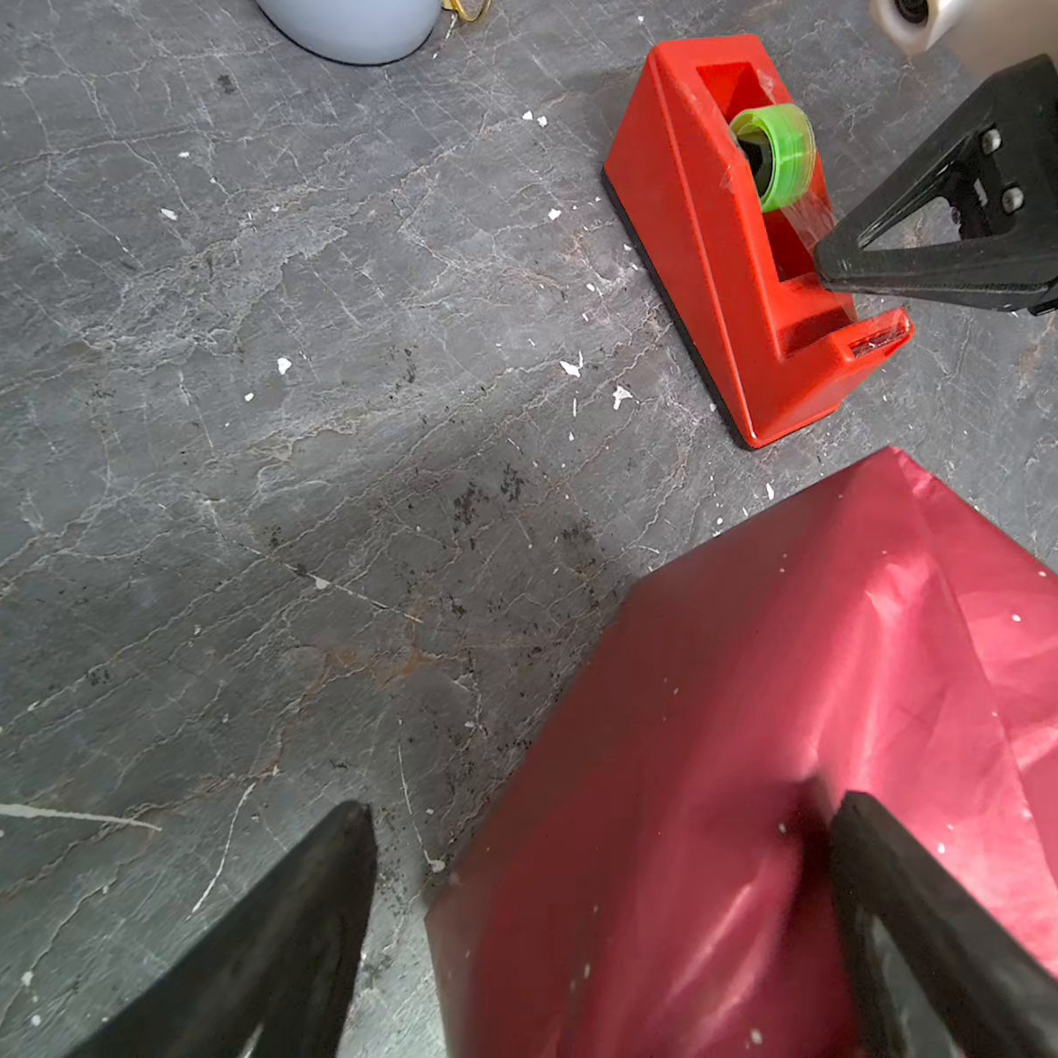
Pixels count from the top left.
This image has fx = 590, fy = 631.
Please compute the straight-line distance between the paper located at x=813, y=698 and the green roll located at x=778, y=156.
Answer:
Approx. 20.8 cm
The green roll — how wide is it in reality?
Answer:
Approx. 2.6 cm
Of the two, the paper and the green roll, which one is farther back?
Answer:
The green roll
